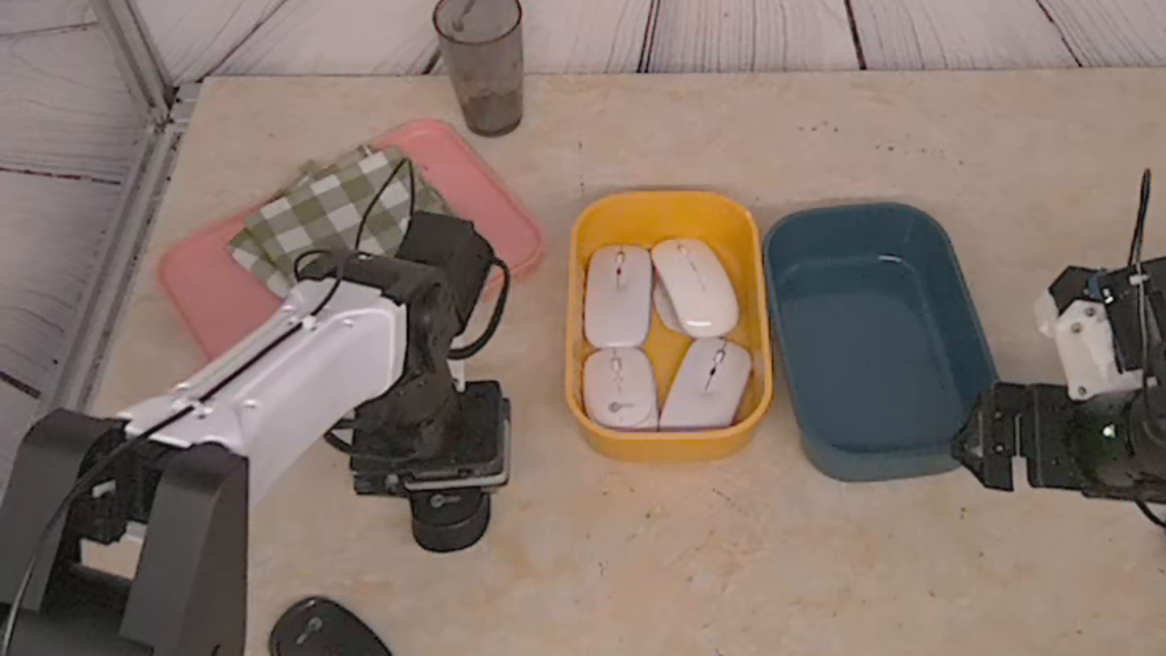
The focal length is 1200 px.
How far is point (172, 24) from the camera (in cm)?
121.9
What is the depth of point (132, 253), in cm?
113.7
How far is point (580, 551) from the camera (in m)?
0.924
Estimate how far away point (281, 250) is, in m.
1.092
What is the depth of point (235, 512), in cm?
48.0
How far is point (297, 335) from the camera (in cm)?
60.3
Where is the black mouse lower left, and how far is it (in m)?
(318, 645), 0.849 m
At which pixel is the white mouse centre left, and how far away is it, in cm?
(617, 280), 105.0 cm
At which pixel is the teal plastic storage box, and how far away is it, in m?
(871, 350), 1.172 m
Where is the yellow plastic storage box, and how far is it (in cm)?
(726, 224), 105.0 cm
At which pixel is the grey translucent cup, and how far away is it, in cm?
(482, 26), 118.0 cm
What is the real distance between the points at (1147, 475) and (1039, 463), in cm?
6.4
